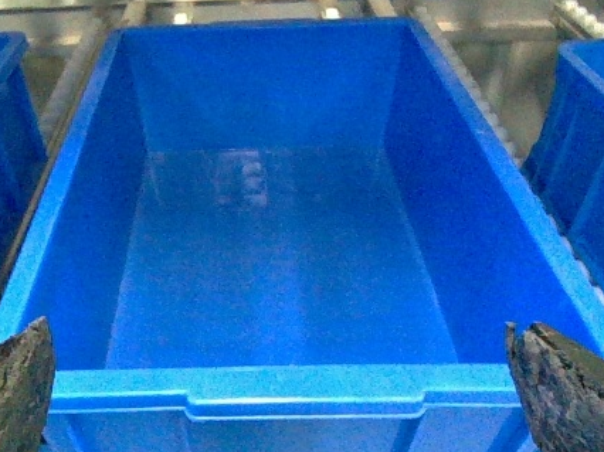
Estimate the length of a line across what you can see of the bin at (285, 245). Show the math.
Actual size ≈ 35.3 cm
Edges: (17, 263), (570, 255)
Size in the image = √((570 - 17)² + (263 - 255)²) = 553 px
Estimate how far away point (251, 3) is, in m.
1.141
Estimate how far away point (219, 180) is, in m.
0.729
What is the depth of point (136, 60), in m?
0.696
